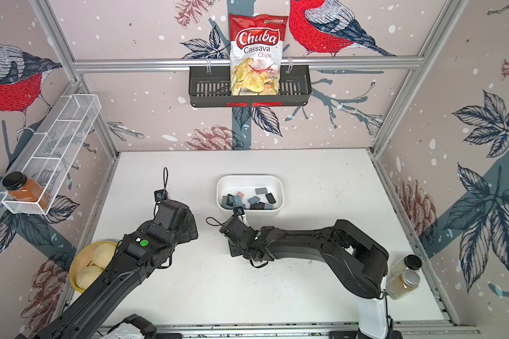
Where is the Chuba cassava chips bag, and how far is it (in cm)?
(256, 64), 86.7 cm
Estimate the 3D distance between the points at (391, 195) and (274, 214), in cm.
51.4
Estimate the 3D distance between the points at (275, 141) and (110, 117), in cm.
71.6
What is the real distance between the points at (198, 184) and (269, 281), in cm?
47.3
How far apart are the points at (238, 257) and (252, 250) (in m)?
0.18
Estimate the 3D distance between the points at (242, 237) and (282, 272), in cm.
25.2
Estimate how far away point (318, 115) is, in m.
1.17
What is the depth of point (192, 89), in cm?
95.0
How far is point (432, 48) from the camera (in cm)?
89.1
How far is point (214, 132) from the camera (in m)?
1.22
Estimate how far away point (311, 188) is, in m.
1.08
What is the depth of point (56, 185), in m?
0.72
